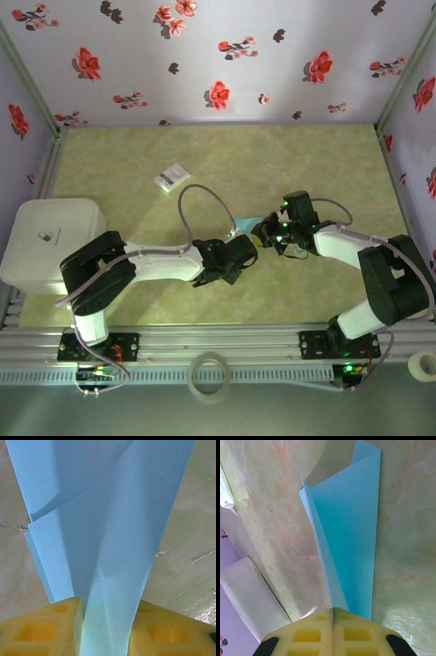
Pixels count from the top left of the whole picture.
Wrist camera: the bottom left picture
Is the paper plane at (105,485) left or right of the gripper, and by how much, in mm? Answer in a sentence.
The left/right displacement of the paper plane at (105,485) relative to the tool tip is 1 mm right.
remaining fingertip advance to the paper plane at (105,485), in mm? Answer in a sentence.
The forward distance from the fingertips along the tool axis to the paper plane at (105,485) is 29 mm.
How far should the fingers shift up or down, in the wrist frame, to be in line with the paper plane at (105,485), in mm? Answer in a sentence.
In the wrist view, the vertical jog that puts the tool tip in line with the paper plane at (105,485) is 36 mm up.
